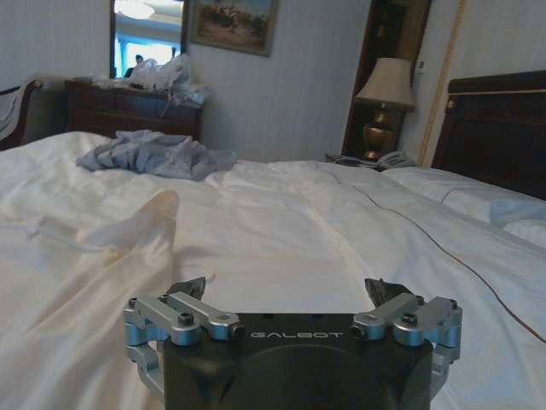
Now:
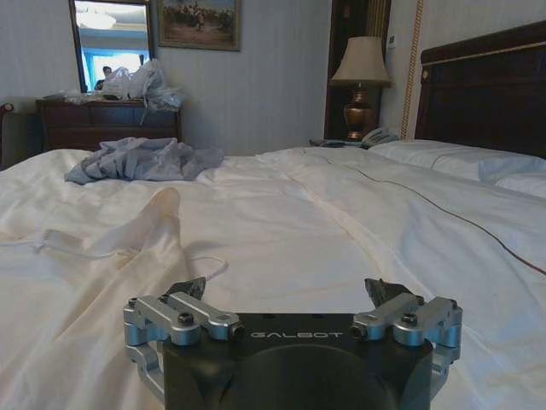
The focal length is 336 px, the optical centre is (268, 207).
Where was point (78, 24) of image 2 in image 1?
[116, 11]
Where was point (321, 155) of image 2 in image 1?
[332, 172]
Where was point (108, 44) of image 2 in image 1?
[143, 34]
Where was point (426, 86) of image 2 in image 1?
[449, 116]
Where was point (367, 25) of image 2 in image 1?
[398, 47]
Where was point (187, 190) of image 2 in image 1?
[192, 191]
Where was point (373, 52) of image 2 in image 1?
[400, 75]
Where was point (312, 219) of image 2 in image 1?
[310, 239]
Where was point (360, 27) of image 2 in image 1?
[391, 49]
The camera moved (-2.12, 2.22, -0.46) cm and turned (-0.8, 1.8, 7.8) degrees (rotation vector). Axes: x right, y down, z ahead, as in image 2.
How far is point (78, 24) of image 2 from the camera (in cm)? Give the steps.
Same point in image 1: (116, 11)
Lens distortion: small
Without the rotation = (116, 11) rotated by (0.8, -1.8, -7.8) degrees = (76, 25)
Disparity in x = 76 - 78 = -2 px, too small to triangulate
Estimated depth ~ 303.5 cm
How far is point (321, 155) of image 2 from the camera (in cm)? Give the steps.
Same point in image 1: (332, 172)
Lens distortion: small
Without the rotation = (332, 172) rotated by (0.8, -1.8, -7.8) degrees = (316, 160)
Disparity in x = 316 - 321 = -5 px, too small to triangulate
Estimated depth ~ 143.8 cm
